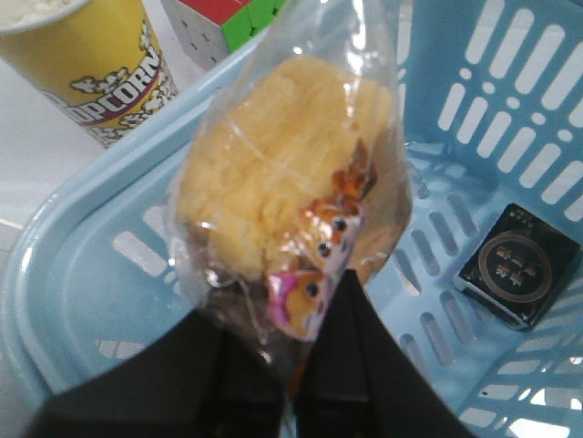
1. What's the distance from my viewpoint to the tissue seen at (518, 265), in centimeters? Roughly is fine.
31
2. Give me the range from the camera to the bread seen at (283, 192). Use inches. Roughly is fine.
4
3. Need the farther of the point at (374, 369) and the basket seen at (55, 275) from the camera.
basket seen at (55, 275)
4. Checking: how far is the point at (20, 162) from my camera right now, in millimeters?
444
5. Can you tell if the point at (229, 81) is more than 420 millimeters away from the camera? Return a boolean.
False
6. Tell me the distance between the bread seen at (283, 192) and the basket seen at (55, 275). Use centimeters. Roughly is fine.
14
